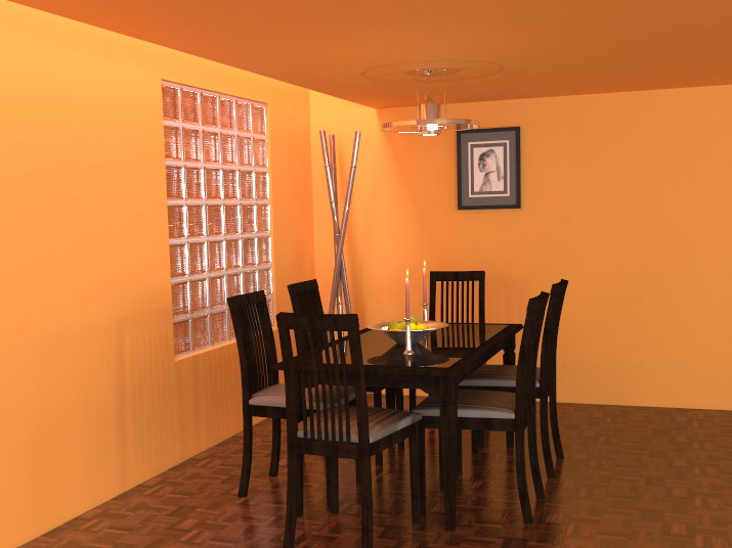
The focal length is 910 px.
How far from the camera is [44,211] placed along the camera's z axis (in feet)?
10.6

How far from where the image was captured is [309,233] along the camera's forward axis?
5.52m

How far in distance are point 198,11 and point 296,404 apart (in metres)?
1.27

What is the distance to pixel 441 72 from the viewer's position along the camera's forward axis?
4011 millimetres

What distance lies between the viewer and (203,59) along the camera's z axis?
4308 mm

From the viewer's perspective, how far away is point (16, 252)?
3090 mm

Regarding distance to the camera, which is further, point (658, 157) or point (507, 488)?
point (658, 157)

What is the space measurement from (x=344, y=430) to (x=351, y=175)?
2449 mm

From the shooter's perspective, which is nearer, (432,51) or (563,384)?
(432,51)

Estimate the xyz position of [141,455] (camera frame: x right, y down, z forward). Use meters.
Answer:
(-0.95, 0.77, 3.80)

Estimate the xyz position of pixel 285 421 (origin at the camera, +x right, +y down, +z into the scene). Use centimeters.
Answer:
(-44, 80, 485)

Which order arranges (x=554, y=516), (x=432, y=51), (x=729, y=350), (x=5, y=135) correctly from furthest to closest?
(x=729, y=350), (x=432, y=51), (x=554, y=516), (x=5, y=135)

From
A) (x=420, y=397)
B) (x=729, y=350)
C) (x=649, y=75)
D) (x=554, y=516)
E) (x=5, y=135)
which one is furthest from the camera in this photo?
(x=420, y=397)

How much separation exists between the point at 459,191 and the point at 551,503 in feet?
7.47

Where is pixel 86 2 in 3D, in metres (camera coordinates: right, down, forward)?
(-0.77, -0.75, 2.52)

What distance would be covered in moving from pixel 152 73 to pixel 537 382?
2.09 m

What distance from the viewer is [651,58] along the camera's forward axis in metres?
3.82

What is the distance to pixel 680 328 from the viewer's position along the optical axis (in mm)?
4927

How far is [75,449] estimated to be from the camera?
11.1 feet

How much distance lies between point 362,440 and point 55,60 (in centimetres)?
176

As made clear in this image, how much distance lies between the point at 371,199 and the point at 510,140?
2.94ft

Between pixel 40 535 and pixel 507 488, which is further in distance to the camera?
pixel 507 488

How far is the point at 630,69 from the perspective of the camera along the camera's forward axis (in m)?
4.09
